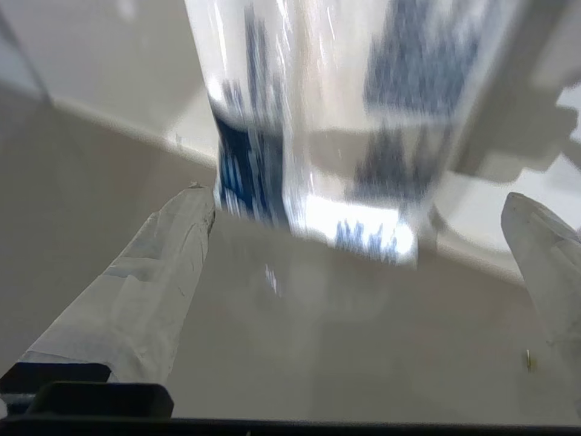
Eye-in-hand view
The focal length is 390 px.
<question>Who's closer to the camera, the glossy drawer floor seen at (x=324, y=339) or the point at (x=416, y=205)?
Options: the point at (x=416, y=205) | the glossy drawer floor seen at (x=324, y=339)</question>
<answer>the point at (x=416, y=205)</answer>
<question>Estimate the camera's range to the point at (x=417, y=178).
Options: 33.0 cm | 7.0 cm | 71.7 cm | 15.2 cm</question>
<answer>15.2 cm</answer>
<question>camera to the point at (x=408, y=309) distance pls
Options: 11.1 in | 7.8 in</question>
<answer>7.8 in</answer>
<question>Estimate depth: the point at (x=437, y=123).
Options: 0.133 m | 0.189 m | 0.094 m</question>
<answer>0.133 m</answer>
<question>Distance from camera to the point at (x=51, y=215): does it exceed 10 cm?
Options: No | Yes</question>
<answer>Yes</answer>
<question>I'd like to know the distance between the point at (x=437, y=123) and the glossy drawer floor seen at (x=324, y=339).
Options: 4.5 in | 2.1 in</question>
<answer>4.5 in</answer>
